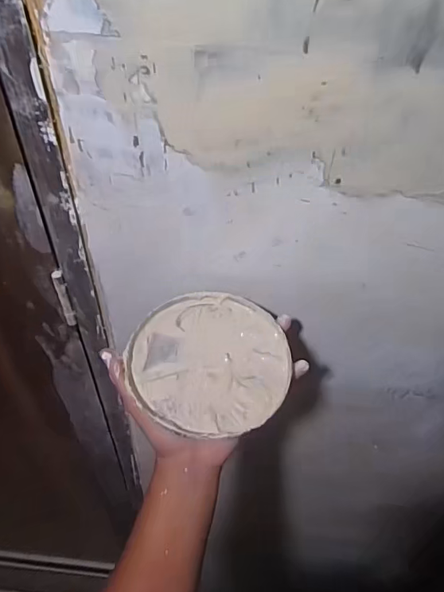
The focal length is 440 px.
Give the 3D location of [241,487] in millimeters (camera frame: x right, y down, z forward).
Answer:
(43, 428, 981)

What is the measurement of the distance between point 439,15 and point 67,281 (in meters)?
0.408

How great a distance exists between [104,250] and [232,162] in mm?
169

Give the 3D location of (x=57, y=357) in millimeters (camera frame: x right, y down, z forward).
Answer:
(-224, 83, 599)

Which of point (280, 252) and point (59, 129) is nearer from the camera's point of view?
point (59, 129)

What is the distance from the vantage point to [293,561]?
3.117 ft

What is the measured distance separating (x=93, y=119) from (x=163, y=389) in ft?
0.776

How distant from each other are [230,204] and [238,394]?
0.172 metres

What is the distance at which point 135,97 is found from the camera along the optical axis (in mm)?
337

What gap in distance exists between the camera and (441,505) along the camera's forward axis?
77.1 cm

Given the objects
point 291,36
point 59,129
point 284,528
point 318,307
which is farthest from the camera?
point 284,528

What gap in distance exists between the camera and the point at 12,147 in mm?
387

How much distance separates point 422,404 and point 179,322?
35.3cm

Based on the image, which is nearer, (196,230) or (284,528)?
(196,230)

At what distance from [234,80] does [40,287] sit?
32.3cm

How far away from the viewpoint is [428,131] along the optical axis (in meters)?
0.334

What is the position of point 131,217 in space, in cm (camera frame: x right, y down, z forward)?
(-8.6, -7.5, 42.0)

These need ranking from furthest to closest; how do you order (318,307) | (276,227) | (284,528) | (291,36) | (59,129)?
(284,528) > (318,307) > (276,227) > (59,129) > (291,36)

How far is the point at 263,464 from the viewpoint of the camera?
38.64 inches

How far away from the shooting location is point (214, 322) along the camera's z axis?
0.445 m

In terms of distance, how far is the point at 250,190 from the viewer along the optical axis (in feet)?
1.263

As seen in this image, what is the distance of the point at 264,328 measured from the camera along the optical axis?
440 millimetres

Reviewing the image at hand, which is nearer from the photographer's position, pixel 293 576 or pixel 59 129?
pixel 59 129
